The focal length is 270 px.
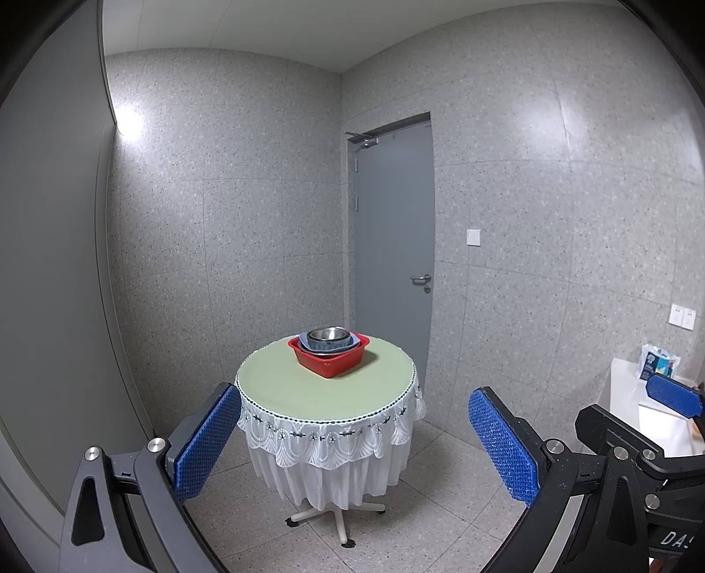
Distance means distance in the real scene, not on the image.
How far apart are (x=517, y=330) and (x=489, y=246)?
0.47 meters

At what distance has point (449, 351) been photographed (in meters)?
1.67

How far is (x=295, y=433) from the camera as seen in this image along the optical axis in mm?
595

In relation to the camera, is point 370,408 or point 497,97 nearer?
point 370,408

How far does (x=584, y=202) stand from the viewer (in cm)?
84.1

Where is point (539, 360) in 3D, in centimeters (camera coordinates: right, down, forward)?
(92.5, 28.9, 115.2)

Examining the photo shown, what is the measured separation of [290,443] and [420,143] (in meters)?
1.88

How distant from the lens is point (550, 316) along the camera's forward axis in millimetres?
1086

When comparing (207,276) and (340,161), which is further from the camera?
(340,161)

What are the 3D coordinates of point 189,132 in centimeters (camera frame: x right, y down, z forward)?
(-116.3, -119.1, 137.8)

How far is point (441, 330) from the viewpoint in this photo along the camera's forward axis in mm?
1708

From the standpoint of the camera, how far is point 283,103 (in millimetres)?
1797

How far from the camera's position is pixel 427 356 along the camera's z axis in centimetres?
193.6

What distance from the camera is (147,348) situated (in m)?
1.50

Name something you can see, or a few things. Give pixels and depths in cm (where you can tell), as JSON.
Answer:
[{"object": "steel bowl", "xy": [327, 335]}, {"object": "blue-grey dish", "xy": [348, 342]}, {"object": "red square basin", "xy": [331, 363]}, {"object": "grey door", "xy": [395, 247], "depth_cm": 205.3}, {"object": "small round table", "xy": [326, 388], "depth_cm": 73.7}]

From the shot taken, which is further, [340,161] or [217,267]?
[340,161]

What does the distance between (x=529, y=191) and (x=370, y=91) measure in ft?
5.39

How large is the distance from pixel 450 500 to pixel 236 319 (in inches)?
72.75
